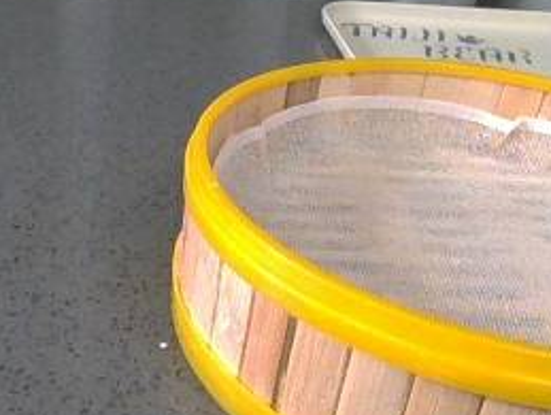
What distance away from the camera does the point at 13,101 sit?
19.10 inches

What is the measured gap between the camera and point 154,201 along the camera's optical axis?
1.314 feet

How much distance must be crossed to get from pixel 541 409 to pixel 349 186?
0.538ft

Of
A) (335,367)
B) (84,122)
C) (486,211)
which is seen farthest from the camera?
(84,122)

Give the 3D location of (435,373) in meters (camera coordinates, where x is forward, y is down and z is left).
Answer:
(0.227, 0.043, -0.040)

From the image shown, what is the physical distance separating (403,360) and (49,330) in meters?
0.137

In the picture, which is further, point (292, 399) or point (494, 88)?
point (494, 88)

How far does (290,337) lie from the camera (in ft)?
0.814

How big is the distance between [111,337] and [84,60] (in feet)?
0.984

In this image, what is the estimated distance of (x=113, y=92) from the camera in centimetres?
51.3

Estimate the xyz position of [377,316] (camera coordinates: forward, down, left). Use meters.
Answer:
(0.231, 0.029, -0.026)

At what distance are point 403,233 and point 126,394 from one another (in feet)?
0.429

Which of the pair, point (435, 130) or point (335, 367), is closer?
point (335, 367)

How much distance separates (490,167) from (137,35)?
308 millimetres

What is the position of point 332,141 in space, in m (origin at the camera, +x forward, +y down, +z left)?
(0.396, -0.029, -0.024)

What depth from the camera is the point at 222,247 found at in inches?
10.35

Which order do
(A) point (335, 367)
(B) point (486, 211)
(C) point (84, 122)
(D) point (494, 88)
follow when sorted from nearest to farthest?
(A) point (335, 367)
(B) point (486, 211)
(D) point (494, 88)
(C) point (84, 122)

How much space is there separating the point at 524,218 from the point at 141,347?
0.170 m

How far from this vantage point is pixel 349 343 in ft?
0.770

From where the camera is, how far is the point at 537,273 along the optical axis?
335mm

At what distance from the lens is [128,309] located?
322 millimetres

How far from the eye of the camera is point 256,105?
36.4cm
